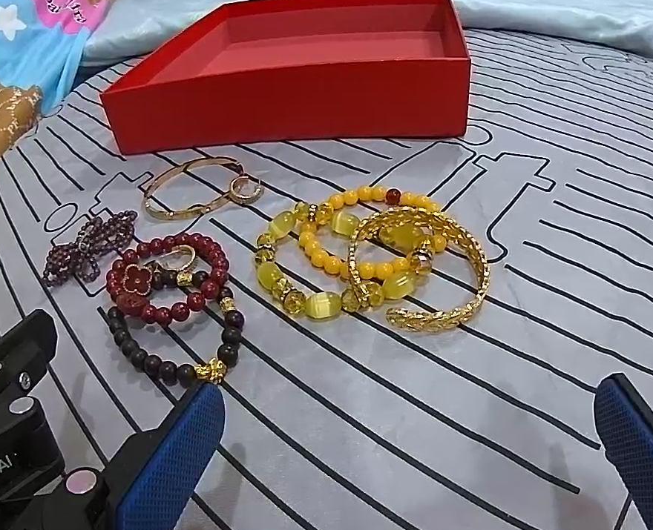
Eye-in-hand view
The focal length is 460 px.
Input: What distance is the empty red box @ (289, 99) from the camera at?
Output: Looks like 259 millimeters.
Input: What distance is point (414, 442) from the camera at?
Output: Looks like 138 millimeters.
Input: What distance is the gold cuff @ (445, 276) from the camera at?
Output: Looks like 186 millimeters.
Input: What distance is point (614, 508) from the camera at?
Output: Looks like 106 millimeters.
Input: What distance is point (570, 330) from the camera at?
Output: Looks like 156 millimeters.
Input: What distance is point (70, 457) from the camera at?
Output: Looks like 146 millimeters.
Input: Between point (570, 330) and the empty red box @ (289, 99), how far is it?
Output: My estimate is 197 millimeters.
